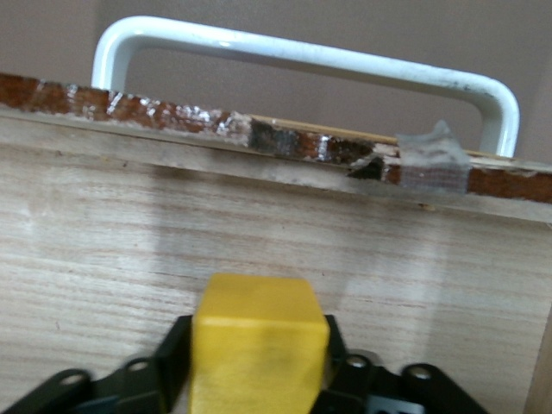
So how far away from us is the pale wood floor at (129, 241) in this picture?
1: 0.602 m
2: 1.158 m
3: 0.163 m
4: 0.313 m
3
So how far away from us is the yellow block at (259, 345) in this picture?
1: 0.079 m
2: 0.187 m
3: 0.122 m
3
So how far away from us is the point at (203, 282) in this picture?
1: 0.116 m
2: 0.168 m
2
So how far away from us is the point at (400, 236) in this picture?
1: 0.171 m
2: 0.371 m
1
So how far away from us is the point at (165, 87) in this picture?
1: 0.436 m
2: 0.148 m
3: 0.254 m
3
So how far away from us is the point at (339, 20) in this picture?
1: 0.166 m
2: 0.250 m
2
